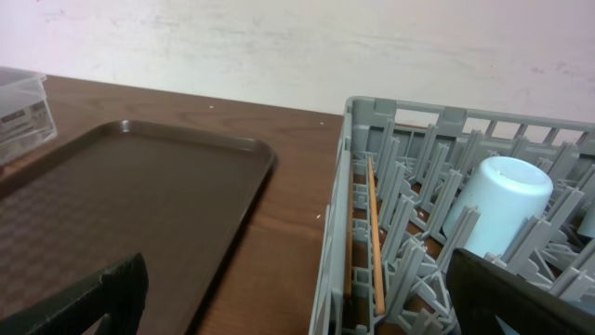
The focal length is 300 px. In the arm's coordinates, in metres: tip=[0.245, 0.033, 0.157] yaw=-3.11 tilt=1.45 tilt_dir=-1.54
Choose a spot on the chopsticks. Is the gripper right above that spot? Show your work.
Chopsticks: at (374, 234)
Spot straight below the gripper: below the picture
Gap right in the picture: about 0.086 m
Gap up in the picture: about 0.169 m
Picture right, in the arm's axes = (cos(yaw), sin(yaw)) = (cos(-3.11), sin(-3.11)) = (-1.000, -0.032)
Picture up, in the arm's axes = (-sin(yaw), cos(yaw)) = (0.032, -1.000)
Move = gap right * picture right + gap up * picture up = 0.086 * (-1.000, -0.032) + 0.169 * (0.032, -1.000) = (-0.081, -0.172) m
Goal = tip + move = (0.245, 0.033) + (-0.081, -0.172) = (0.164, -0.139) m
Length of the move = sqrt((-0.081)^2 + (-0.172)^2) = 0.190 m
Lined up (within 0.02 m)? 0.190 >= 0.02, so no
